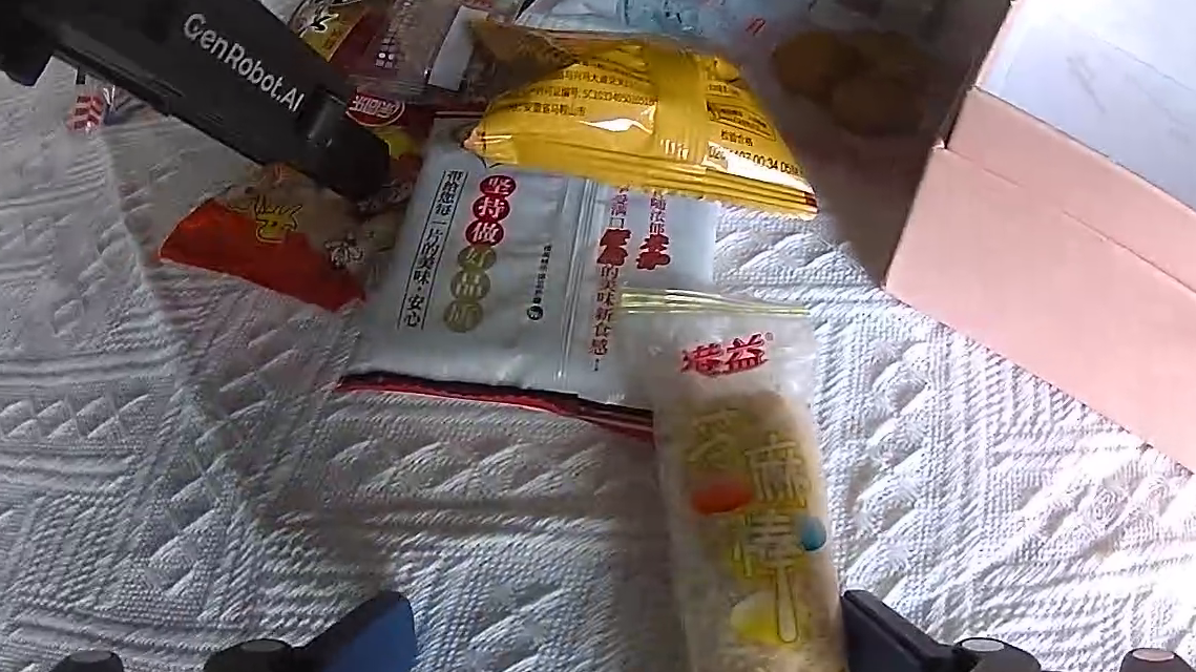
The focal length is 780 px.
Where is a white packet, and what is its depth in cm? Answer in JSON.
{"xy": [728, 371], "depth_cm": 17.0}
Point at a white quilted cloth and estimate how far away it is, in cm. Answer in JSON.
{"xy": [122, 456], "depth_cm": 18.2}
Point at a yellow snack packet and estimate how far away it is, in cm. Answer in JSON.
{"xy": [629, 110], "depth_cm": 17.6}
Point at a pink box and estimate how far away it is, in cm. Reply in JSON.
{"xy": [1166, 158], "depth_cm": 23.5}
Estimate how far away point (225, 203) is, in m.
0.205
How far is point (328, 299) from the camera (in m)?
0.197
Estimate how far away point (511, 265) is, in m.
0.182
